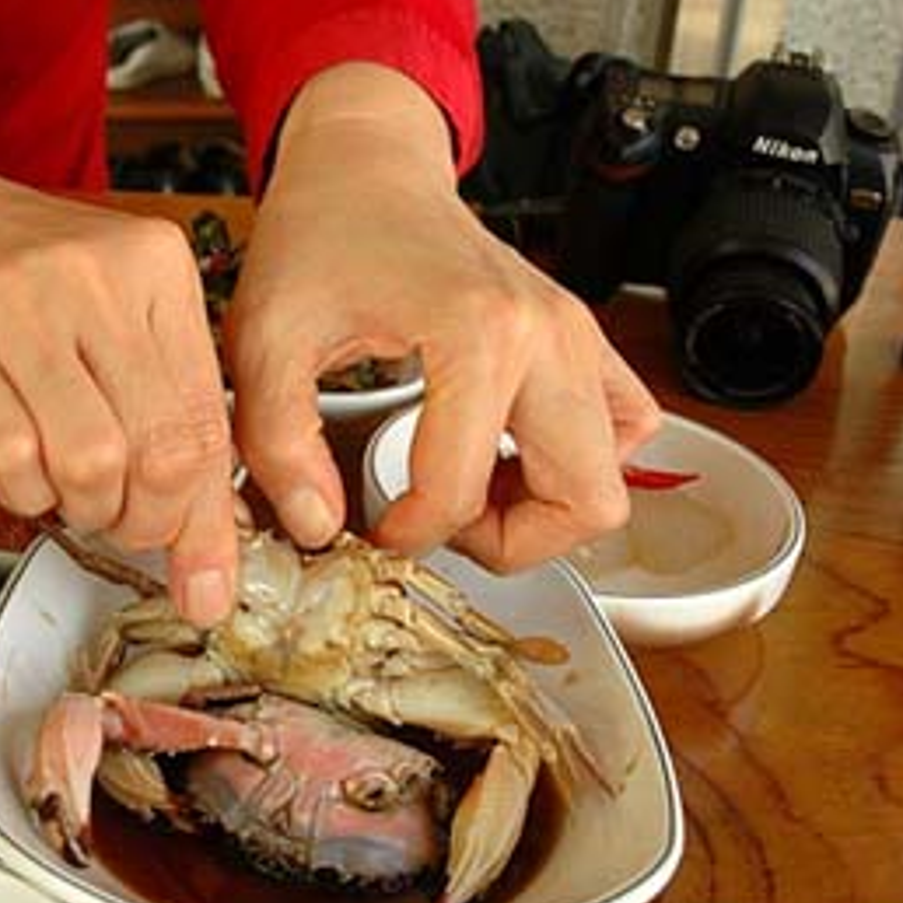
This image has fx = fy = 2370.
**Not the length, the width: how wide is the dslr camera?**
13.8 cm

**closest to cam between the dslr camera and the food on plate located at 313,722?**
the food on plate

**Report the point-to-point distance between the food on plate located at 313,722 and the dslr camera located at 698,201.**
39.1 cm

